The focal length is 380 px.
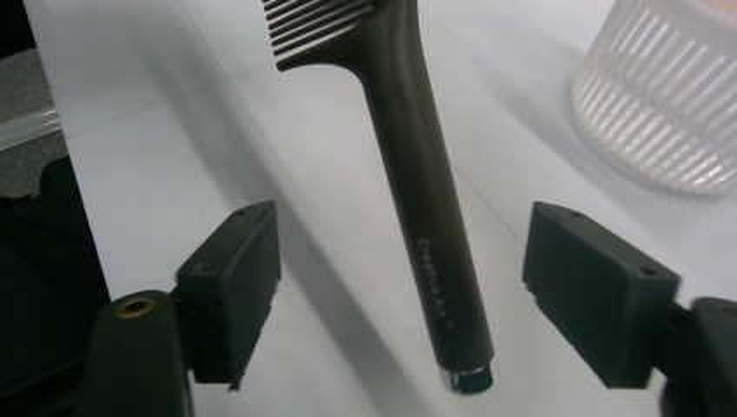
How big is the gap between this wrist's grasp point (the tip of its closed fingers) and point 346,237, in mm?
100

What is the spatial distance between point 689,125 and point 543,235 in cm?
17.0

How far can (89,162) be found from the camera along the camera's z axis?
0.227 metres

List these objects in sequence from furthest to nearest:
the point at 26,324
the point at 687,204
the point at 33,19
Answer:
1. the point at 33,19
2. the point at 687,204
3. the point at 26,324

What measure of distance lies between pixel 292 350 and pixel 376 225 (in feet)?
0.259

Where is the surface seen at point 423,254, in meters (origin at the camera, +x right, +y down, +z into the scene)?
(0.016, 0.013, 0.109)

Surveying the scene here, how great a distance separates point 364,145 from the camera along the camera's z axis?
24.2 cm

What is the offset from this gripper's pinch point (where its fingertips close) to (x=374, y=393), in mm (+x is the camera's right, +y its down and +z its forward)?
(-6, 78, 59)

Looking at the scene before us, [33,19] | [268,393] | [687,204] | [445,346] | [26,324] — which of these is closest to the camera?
[445,346]

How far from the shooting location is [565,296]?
0.085 m

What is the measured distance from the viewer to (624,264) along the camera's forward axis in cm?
6.9

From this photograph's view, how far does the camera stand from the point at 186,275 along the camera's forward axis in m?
0.069

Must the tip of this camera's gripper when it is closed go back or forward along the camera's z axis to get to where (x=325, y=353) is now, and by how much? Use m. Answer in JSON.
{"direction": "forward", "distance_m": 0.067}

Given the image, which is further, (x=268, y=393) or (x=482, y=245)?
(x=482, y=245)

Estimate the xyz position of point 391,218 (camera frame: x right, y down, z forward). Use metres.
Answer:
(0.014, 0.006, 0.217)

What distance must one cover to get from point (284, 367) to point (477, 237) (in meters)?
0.122

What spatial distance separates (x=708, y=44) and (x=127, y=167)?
1.013 ft

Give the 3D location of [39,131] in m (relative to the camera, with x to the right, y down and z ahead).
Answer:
(-0.888, -0.208, 1.013)

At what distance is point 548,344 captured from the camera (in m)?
0.185

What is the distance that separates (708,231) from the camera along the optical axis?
0.219 metres

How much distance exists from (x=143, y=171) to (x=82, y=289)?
0.296 feet

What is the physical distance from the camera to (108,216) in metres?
0.210

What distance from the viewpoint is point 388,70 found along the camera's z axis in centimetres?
10.2

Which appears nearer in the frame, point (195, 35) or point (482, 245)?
point (482, 245)

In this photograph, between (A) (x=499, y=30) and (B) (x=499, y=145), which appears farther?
(A) (x=499, y=30)

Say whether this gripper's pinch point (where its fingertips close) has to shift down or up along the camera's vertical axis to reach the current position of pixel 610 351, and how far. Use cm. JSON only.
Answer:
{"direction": "down", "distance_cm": 2.1}
